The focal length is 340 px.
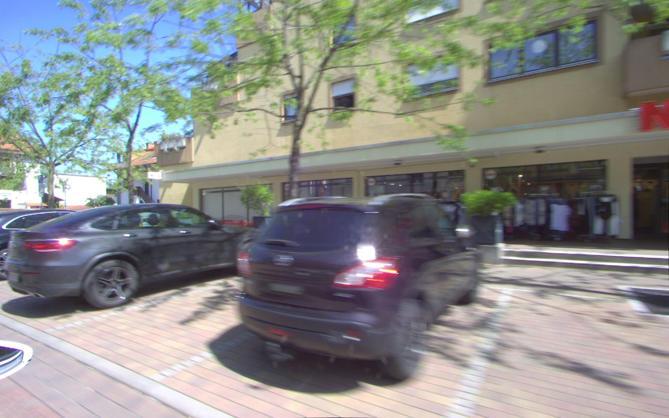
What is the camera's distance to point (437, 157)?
11341 millimetres

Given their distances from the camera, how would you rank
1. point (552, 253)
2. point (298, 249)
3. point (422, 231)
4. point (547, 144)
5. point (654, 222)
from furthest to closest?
point (654, 222) > point (547, 144) > point (552, 253) > point (422, 231) > point (298, 249)

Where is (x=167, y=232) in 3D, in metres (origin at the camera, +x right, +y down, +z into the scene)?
(-3.02, 0.29, 6.15)

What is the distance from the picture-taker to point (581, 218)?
9.25 m

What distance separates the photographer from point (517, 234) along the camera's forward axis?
10985 mm

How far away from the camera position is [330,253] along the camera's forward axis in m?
2.68

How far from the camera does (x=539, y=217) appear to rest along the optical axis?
32.2 ft

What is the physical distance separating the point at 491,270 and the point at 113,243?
290 inches

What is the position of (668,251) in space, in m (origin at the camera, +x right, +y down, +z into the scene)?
(7.62, 0.79, 7.81)

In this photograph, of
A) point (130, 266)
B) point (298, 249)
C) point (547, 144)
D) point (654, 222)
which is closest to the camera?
point (298, 249)

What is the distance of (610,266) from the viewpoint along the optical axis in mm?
7090

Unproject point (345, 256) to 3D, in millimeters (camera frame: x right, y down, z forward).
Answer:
(84, 313, 2703)

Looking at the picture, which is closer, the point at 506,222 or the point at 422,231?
the point at 422,231

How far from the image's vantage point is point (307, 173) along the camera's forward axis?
1553cm

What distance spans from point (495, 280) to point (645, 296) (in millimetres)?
2193

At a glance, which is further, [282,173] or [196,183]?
[196,183]

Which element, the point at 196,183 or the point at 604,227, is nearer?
the point at 604,227

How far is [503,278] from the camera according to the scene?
6.86m

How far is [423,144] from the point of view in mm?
10488

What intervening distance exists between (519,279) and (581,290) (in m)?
1.11

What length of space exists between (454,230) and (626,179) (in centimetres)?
819

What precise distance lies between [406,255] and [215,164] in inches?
703

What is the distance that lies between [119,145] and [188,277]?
44.3 feet
